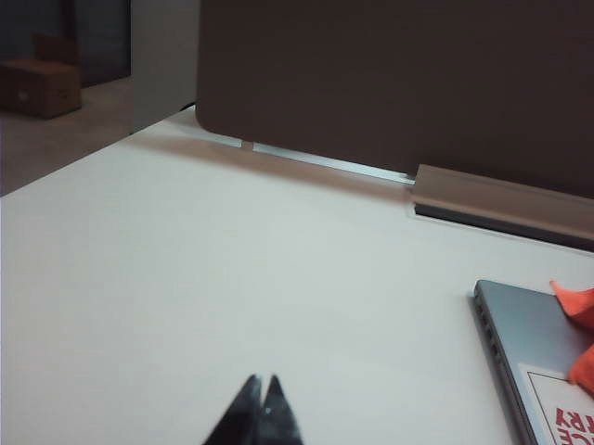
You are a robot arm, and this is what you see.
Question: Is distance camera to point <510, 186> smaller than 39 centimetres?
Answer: no

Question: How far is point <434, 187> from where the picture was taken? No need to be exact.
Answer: 73 centimetres

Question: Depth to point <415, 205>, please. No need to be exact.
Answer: 69 centimetres

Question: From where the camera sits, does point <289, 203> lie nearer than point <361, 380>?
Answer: no

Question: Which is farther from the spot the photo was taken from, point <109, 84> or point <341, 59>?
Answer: point <109, 84>

